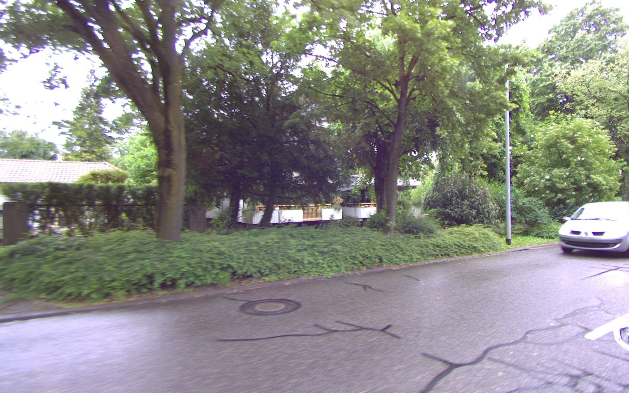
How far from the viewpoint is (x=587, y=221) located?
10426 mm

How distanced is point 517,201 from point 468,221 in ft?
13.5

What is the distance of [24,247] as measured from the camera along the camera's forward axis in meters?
5.95

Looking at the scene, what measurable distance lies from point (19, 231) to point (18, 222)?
8.4 inches

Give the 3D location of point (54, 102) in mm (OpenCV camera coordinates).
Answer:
(-6295, -2210, 7733)

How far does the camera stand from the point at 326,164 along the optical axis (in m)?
13.8

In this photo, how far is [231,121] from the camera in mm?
9989

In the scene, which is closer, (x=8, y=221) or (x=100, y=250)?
(x=100, y=250)

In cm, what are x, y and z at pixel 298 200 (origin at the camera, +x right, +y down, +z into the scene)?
(-105, 7, 1839)

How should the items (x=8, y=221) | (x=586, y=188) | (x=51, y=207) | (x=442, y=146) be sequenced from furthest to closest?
(x=586, y=188) → (x=442, y=146) → (x=51, y=207) → (x=8, y=221)

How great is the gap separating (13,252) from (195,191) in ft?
17.3

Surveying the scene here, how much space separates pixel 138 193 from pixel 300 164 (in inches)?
218

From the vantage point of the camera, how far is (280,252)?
23.2 feet

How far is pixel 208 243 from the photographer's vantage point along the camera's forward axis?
6603 millimetres

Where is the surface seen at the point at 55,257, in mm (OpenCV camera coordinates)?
(-4670, 1012, 5763)

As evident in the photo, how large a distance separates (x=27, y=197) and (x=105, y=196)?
1724 millimetres

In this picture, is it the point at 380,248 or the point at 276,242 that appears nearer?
the point at 276,242

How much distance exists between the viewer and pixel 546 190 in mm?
15870

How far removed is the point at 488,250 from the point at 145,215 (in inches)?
438

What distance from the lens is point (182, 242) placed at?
6.63 metres

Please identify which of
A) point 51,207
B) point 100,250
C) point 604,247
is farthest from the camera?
point 604,247

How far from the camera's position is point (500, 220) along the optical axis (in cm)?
1449

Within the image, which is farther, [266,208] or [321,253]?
[266,208]
